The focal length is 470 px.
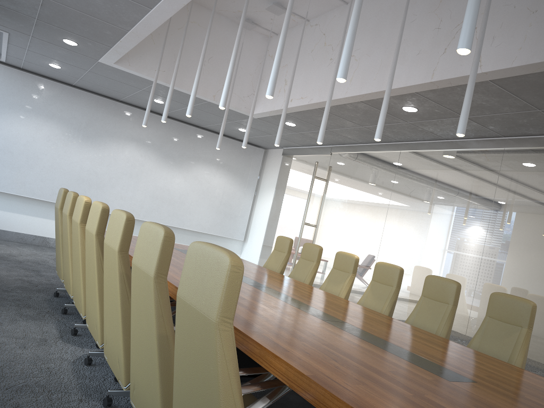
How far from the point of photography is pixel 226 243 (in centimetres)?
1238

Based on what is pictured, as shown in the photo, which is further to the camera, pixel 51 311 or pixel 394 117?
pixel 394 117

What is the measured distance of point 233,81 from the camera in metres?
8.30

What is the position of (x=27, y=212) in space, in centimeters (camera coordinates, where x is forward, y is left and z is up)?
(996, 516, -19)

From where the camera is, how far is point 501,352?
13.9 feet

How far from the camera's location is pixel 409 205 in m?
8.00

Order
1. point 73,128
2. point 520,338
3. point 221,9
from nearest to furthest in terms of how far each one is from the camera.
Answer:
point 520,338
point 221,9
point 73,128

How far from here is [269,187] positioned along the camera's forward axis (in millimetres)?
12164

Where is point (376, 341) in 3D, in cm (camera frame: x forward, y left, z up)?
(335, -74, -98)

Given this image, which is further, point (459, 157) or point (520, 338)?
point (459, 157)

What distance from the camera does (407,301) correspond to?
7.59m

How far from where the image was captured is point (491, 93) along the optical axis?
522cm

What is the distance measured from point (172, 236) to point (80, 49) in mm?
5905

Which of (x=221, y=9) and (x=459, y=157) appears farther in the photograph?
(x=221, y=9)

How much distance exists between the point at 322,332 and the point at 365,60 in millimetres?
4268

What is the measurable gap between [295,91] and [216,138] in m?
4.45

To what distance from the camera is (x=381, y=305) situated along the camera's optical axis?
558 cm

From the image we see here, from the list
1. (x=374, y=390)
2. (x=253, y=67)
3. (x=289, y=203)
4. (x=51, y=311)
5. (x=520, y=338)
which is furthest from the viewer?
(x=289, y=203)

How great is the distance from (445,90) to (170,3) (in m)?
3.18

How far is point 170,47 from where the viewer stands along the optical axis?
8.01 meters

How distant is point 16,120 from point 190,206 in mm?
4177

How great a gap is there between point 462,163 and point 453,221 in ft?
2.99

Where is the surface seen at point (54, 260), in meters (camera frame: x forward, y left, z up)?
(8.78, 4.05, -1.04)
